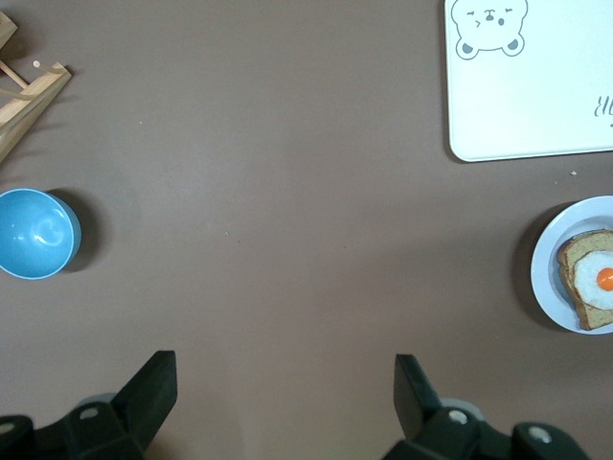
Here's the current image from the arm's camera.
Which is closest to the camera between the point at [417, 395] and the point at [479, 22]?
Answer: the point at [417, 395]
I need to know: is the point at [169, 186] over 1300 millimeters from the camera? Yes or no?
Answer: no
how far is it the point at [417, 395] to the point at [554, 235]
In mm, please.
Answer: 571 millimeters
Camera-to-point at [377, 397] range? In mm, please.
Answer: 634 millimeters
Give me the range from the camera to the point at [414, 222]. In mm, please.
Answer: 597 millimeters
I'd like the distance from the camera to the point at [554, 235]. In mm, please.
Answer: 571 millimeters
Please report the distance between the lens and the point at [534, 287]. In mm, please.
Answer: 577 millimeters
